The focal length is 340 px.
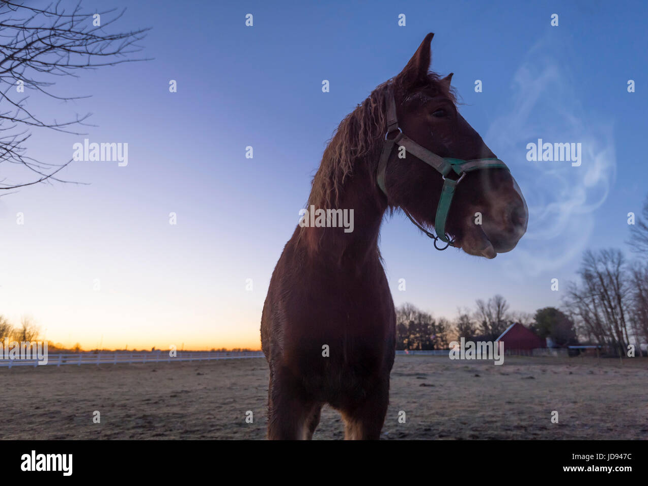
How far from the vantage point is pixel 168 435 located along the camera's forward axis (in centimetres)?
525

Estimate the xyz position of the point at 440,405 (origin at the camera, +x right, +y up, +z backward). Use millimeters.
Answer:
(2864, -4007, -8284)

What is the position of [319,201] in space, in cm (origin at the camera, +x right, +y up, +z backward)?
(-3, 28, -231)

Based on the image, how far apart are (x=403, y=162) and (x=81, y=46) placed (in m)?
2.98

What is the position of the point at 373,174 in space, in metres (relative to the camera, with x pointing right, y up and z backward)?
(0.31, 0.43, -2.13)

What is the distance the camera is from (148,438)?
5.02 m

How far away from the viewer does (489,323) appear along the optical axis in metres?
40.2

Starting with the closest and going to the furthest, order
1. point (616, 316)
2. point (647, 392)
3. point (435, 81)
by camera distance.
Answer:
point (435, 81)
point (647, 392)
point (616, 316)

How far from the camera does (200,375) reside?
18.0 metres

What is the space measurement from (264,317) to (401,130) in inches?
103

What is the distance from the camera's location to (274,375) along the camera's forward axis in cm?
232

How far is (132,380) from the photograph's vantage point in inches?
588

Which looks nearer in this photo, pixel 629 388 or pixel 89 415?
pixel 89 415

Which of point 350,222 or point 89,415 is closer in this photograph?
point 350,222

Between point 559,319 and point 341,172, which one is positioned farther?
point 559,319

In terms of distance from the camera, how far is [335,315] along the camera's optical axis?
225 centimetres

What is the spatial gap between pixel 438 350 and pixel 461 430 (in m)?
45.1

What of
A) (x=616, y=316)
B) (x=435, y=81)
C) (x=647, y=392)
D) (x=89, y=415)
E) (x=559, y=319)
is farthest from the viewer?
(x=559, y=319)

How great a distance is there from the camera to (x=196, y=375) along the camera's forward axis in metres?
18.1

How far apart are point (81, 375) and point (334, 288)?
1985 centimetres

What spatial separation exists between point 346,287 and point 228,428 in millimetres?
4925

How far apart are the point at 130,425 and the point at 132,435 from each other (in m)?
0.85

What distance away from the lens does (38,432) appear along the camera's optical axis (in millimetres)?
5423
